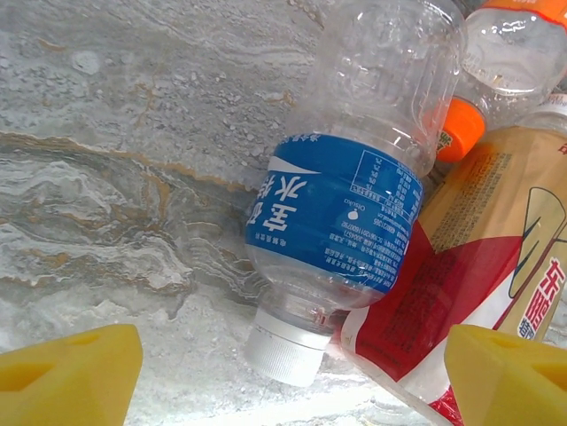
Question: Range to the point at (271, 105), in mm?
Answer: 175 mm from the camera.

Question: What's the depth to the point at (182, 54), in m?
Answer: It's 0.161 m away.

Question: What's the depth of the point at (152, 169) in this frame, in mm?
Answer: It's 155 mm away.

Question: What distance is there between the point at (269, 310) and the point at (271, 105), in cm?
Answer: Approximately 10.1 cm.

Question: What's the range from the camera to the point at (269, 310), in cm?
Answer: That's 13.0 cm.

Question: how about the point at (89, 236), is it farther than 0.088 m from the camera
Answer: yes

